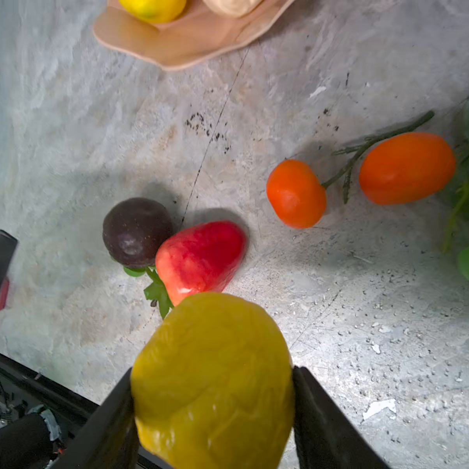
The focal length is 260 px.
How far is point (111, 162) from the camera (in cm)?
30.5
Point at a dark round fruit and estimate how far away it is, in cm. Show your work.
Location: (139, 227)
Opposite edges: (116, 260), (154, 201)
Span in the image = √((154 − 116)² + (260 − 201)²) = 70 px
Physical span ≈ 5.6 cm
Depth = focal length × physical span ÷ span in the image = 260 × 5.6 ÷ 70 = 20.8 cm
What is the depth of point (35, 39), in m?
0.401
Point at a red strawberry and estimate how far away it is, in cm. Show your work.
Location: (199, 258)
Opposite edges: (158, 274), (246, 246)
Span in the image = √((246 − 158)² + (274 − 246)²) = 92 px
Physical span ≈ 7.0 cm
Depth = focal length × physical span ÷ span in the image = 260 × 7.0 ÷ 92 = 19.8 cm
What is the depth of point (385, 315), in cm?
16.7
